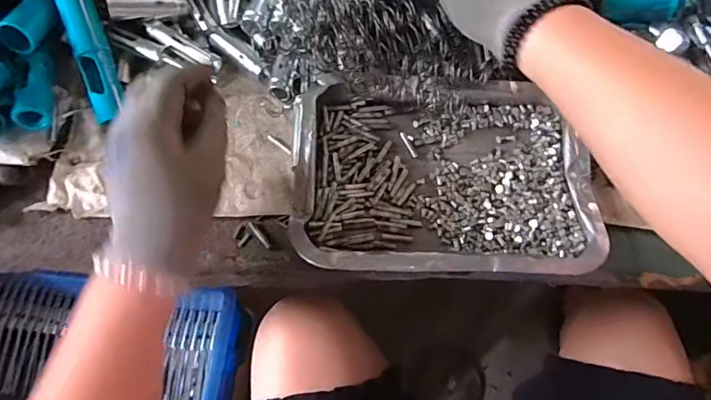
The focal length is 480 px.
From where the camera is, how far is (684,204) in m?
0.285

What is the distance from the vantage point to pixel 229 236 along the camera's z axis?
16.14 inches

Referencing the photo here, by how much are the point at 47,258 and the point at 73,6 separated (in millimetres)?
224

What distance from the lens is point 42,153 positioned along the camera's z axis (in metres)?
0.430

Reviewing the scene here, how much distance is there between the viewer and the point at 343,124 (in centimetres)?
43.9

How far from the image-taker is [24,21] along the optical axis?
40.9 centimetres

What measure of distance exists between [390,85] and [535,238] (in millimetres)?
185

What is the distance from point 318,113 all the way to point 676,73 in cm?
26.8

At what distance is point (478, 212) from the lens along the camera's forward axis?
0.414m

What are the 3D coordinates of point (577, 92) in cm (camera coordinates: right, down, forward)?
(15.0, -7.3, 32.3)

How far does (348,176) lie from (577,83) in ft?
0.639

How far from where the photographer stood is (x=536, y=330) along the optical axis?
39.19 inches

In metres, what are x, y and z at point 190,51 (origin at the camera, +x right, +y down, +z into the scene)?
(-0.159, -0.143, 0.461)

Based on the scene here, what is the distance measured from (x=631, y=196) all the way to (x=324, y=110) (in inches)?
10.14

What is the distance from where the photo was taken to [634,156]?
30.5 centimetres

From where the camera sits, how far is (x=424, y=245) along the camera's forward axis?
1.317ft

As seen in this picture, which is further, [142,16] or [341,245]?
[142,16]

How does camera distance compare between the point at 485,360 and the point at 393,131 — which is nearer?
the point at 393,131

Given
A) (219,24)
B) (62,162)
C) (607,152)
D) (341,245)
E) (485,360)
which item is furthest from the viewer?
(485,360)

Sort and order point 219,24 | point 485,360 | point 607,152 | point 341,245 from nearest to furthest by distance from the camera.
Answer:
point 607,152
point 341,245
point 219,24
point 485,360

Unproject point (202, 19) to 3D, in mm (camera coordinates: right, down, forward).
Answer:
(-153, -181, 479)

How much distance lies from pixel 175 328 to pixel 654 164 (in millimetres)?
590
